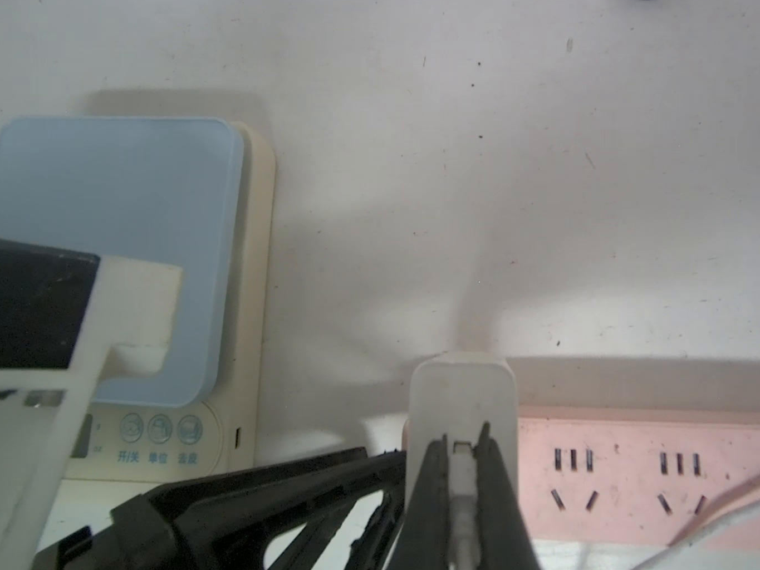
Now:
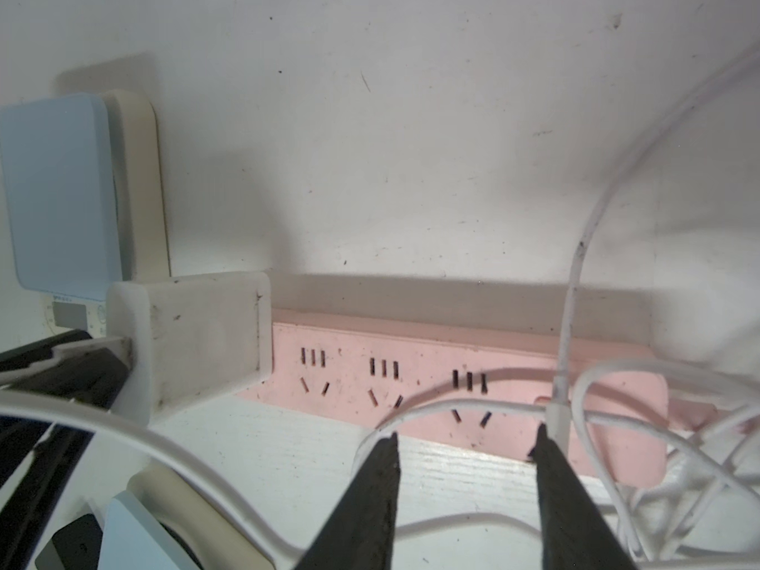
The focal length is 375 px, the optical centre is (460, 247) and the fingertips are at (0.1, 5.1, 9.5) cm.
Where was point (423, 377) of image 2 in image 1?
[734, 470]
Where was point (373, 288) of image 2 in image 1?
[598, 372]
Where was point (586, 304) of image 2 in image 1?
out of view
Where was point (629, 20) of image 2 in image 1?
out of view
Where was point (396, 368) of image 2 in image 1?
[697, 462]
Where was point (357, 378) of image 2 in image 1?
[642, 480]
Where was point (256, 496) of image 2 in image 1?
out of view
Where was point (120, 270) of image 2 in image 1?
[218, 354]
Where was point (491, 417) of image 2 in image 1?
out of view
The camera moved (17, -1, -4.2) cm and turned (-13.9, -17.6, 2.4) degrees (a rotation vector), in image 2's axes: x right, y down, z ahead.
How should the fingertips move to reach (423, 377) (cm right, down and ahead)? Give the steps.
Same point in image 1: (734, 470)
Lens distortion: small
With the camera's turn undone = (734, 470) rotated by (13.9, 17.6, -2.4) degrees = (923, 395)
Shift in x = 923 - 423 = 500 px
Pixels from centre = 923 - 460 = 463 px
Depth = (focal length · move right - pixels from centre · move ahead) / shift = (375 · 17 - 463 · (-4.2)) / 500 = (6375 - (-1944.6)) / 500 = 8319.6 / 500 = 16.6 cm
Right of the camera ≈ -1.6 cm
Down from the camera ≈ 5.4 cm
Offset = (right, down, depth) - fingertips = (-1.6, 5.4, 16.6) - (0.1, 5.1, 9.5) = (-1.7, 0.3, 7.1) cm
Is that point where the fingertips would close? no
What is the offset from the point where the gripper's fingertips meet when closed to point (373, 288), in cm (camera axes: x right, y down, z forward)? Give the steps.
Same point in image 1: (598, 372)
Lens distortion: small
With the camera's turn undone = (598, 372) rotated by (13.9, 17.6, -2.4) degrees = (743, 280)
Shift in x = 743 - 373 = 370 px
Pixels from centre = 743 - 460 = 283 px
Depth = (focal length · move right - pixels from centre · move ahead) / shift = (375 · 17 - 283 · (-4.2)) / 370 = (6375 - (-1188.6)) / 370 = 7563.6 / 370 = 20.4 cm
Right of the camera = (x - centre x) · depth / focal length = (373 - 460) · 20.4 / 375 = -4.7 cm
Down from the camera = (y - centre y) · depth / focal length = (288 - 247) · 20.4 / 375 = 2.2 cm
Offset = (right, down, depth) - fingertips = (-4.7, 2.2, 20.4) - (0.1, 5.1, 9.5) = (-4.8, -2.9, 10.9) cm
Is that point where the fingertips would close? no
